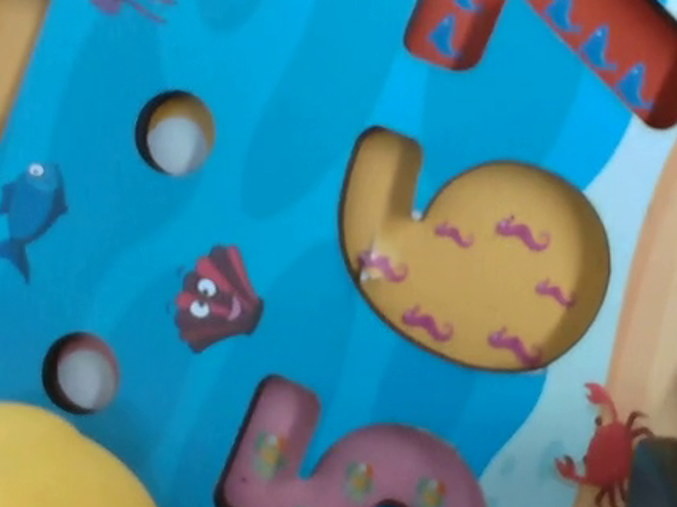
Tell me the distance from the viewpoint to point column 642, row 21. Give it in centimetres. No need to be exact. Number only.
13
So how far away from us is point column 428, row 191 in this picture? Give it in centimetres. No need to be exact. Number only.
13
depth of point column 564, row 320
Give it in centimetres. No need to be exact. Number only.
13
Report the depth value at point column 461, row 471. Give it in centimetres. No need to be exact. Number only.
13
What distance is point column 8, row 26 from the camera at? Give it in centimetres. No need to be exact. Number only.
15
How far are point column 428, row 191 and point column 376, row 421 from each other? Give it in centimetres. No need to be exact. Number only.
3
